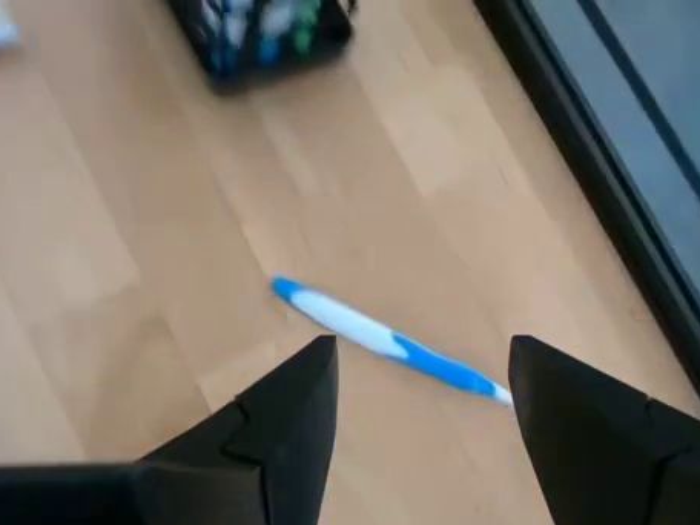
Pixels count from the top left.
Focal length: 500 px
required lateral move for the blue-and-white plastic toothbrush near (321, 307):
Left.
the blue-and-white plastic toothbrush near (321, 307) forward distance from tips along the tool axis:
110 mm.
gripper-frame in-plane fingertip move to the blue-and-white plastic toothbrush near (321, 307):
Left 39 mm; down 39 mm.
